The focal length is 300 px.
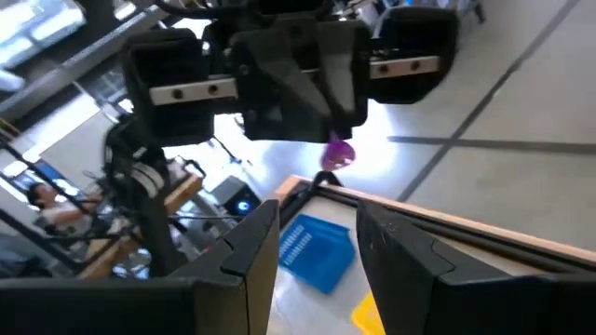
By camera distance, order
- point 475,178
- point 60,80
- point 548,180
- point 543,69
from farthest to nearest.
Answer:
point 60,80
point 543,69
point 475,178
point 548,180

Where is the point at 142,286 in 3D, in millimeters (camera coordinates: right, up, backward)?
(-17, -14, -34)

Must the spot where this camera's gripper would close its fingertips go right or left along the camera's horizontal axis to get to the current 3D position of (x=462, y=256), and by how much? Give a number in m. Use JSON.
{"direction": "right", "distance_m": 0.027}

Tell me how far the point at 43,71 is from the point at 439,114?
4.002m

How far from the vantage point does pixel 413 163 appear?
2.079m

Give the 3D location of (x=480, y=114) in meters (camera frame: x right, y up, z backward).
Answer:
(1.258, 0.347, -2.039)

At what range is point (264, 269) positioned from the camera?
0.072m

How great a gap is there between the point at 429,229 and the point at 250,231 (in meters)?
0.451

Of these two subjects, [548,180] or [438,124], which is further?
[438,124]

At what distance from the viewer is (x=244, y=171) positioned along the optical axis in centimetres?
355.3

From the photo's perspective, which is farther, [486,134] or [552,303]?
[486,134]

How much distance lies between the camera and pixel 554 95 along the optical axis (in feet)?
5.803

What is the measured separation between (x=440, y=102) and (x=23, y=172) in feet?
12.576

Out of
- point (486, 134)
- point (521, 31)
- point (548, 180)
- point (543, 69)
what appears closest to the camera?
point (548, 180)

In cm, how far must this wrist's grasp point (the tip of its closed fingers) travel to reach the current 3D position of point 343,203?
56.5

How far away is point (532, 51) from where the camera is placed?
7.391ft

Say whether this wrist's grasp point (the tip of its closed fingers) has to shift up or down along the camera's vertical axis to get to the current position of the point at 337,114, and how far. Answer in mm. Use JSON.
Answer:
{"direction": "up", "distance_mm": 37}

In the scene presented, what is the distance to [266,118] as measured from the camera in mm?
154

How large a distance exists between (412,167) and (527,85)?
3.056 feet

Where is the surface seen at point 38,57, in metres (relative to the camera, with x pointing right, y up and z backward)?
(-2.757, 1.169, -3.220)

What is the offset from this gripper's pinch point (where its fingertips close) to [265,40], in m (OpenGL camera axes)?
(-0.025, 0.081, -0.042)

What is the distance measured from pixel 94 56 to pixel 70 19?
17.08 inches

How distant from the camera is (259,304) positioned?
0.069 meters

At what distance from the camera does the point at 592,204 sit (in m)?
1.178

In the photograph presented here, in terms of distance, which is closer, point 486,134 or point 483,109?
point 486,134

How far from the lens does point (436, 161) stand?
1.950 metres

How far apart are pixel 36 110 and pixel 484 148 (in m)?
4.205
